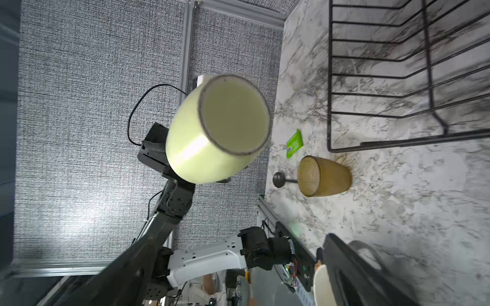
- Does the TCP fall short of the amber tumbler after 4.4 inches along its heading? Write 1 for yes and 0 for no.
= 1
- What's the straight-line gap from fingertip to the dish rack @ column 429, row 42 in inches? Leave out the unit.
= 13.3
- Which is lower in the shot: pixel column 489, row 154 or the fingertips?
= the fingertips
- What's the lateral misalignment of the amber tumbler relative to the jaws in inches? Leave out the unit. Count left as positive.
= -6.0
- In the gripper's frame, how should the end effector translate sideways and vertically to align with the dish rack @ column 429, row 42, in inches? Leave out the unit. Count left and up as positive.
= (-10.1, 4.0)
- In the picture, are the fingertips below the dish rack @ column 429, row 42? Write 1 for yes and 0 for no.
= 1
